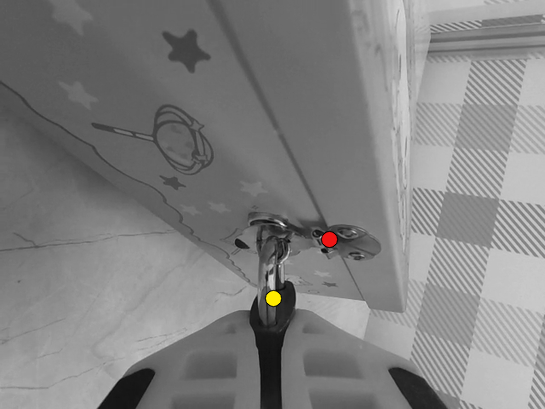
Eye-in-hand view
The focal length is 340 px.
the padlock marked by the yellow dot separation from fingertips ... 1.8 cm.
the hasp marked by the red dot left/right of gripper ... Right.
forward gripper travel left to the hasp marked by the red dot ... 0.7 cm.
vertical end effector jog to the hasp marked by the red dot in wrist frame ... Up by 2.6 cm.
